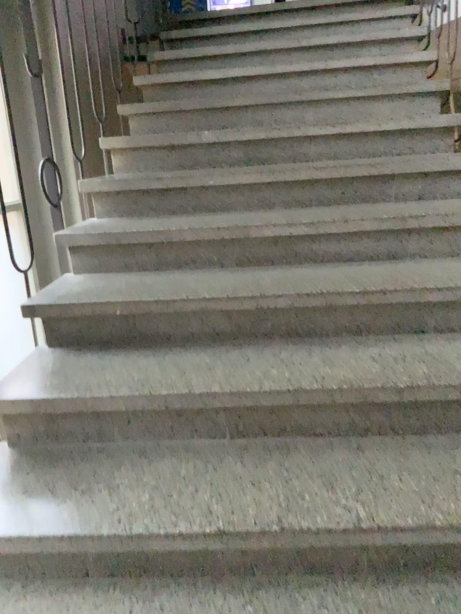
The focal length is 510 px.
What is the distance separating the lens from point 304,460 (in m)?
1.28

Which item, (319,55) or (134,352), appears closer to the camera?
(134,352)

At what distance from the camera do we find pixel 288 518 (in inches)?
42.0

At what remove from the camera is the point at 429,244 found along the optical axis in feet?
5.84

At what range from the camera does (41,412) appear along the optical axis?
4.59ft

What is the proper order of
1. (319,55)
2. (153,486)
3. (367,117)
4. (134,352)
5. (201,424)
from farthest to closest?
(319,55) > (367,117) > (134,352) > (201,424) > (153,486)

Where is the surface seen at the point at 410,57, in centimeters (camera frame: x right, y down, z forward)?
(92, -123, 261)

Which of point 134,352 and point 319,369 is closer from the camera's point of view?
point 319,369

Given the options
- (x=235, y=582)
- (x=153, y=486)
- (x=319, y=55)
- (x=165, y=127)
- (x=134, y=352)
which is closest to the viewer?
(x=235, y=582)

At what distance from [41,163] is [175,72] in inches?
58.3

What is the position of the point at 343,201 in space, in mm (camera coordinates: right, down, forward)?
(458, -398, 2062)

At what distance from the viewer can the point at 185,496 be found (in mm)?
1159

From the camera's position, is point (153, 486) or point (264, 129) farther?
point (264, 129)

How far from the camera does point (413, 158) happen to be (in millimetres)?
1991

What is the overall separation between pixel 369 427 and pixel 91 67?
9.01 ft

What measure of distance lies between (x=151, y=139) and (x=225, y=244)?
0.84 metres

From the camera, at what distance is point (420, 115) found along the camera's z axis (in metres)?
2.30

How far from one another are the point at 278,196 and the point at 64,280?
0.92 m

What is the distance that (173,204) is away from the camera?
2129 mm

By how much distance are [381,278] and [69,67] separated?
7.35ft

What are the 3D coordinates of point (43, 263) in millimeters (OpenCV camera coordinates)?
(-834, -163, 2297)

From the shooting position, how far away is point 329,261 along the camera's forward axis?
1.78m

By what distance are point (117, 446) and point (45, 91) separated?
129 cm
